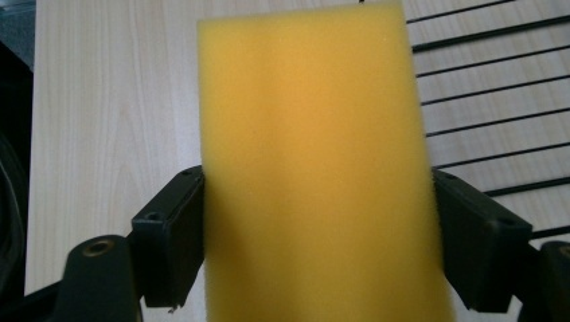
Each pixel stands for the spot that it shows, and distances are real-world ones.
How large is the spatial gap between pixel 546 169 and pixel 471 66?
0.265 feet

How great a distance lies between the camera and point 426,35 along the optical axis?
0.208 meters

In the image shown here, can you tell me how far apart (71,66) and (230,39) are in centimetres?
21.4

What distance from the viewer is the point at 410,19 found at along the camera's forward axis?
8.35 inches

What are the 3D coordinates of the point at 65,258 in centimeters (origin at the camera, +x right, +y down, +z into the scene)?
(-14.2, 6.3, 18.8)

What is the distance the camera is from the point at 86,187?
0.199 meters

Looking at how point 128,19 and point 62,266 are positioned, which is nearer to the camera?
point 62,266

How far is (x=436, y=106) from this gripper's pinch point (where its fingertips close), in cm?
13.0

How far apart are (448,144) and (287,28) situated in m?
0.153

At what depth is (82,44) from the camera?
9.06 inches

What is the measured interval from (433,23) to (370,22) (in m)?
0.169

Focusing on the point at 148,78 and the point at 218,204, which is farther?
the point at 148,78

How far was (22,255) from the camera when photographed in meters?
0.274

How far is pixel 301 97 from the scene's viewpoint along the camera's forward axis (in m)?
0.075

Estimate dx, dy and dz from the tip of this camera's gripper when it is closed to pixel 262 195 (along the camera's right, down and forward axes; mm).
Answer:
(-15, 3, -32)

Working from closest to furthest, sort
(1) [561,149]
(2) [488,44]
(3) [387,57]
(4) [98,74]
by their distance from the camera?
1. (3) [387,57]
2. (1) [561,149]
3. (2) [488,44]
4. (4) [98,74]

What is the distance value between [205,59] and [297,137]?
1.36 inches

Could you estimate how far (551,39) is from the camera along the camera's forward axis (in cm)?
19.9

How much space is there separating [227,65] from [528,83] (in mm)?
214

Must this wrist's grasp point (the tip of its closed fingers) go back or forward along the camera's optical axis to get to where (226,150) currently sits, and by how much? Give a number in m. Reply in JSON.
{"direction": "back", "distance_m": 0.033}

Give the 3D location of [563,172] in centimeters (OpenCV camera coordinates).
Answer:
(17.1, 0.7, 17.7)

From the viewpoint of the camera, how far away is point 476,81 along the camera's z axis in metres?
0.195

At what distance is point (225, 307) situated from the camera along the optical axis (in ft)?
0.262

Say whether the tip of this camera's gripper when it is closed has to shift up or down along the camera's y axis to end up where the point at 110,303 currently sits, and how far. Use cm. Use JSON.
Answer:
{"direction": "down", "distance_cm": 1.7}

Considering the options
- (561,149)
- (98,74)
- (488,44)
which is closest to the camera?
(561,149)

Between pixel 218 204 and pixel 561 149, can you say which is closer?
pixel 218 204

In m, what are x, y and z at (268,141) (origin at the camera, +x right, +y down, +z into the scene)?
(-0.004, -0.005, 0.077)
